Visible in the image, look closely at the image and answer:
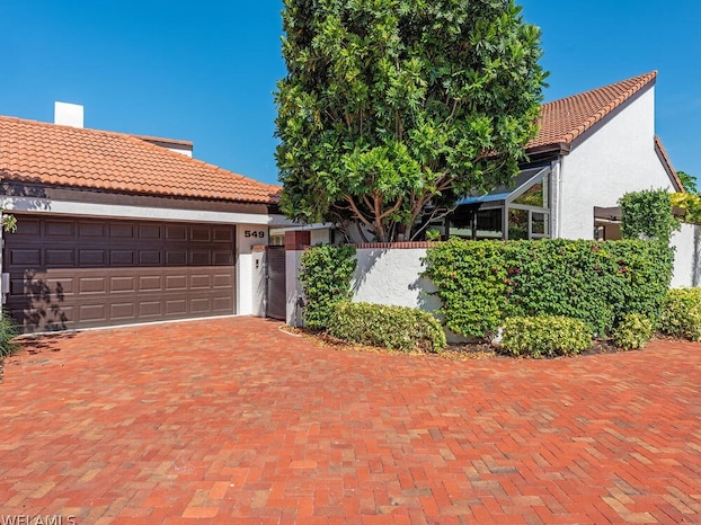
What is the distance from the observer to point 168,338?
1026cm

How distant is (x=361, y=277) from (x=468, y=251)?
281 centimetres

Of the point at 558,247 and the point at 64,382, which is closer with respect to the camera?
the point at 64,382

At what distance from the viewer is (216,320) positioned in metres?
13.1

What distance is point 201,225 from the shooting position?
13.5m

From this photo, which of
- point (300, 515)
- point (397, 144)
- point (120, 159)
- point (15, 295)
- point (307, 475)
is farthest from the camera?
point (120, 159)

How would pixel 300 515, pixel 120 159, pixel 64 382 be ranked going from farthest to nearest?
pixel 120 159, pixel 64 382, pixel 300 515

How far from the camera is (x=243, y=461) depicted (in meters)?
4.15

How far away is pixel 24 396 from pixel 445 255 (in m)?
7.92

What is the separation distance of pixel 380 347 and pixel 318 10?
7.64m

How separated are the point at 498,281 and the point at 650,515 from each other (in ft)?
19.6

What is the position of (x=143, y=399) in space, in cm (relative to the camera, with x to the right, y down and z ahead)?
(-303, 201, 595)

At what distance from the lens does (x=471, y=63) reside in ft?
29.7

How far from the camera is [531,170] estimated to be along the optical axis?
13432 millimetres

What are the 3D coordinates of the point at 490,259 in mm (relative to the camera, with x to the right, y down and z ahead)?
(3066, -60, 8924)

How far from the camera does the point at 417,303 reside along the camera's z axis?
9.62 m

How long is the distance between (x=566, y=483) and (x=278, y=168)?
913cm

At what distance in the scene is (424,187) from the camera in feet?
29.9

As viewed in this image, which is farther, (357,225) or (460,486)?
(357,225)

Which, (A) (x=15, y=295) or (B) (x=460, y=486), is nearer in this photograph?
(B) (x=460, y=486)

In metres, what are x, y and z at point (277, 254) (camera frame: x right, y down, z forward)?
(-2.35, -0.27, 13.14)

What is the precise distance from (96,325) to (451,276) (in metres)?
10.0

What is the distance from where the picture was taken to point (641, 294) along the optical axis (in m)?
9.70
